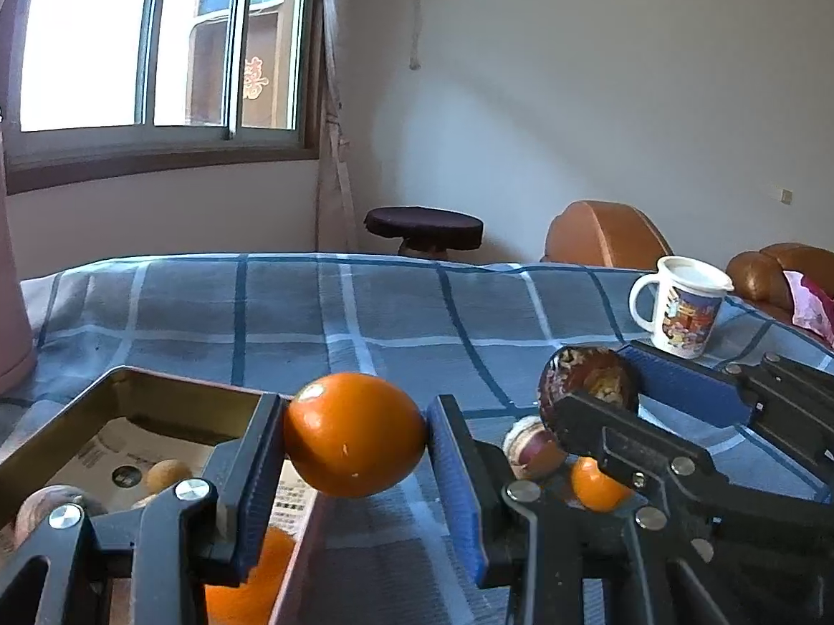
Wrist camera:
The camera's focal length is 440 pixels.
> Would the orange at pixel column 355, row 430 take up less of the picture if it were relocated to the stool at pixel column 426, row 233's position?
yes
> In a y-up frame laid over the photo, is the y component of the offset vector from the orange at pixel column 355, row 430 toward the stool at pixel column 426, row 233 positive or negative?
positive
> Treated as a south-up map, would the orange at pixel column 355, row 430 lie to the north of the stool at pixel column 426, row 233?
yes
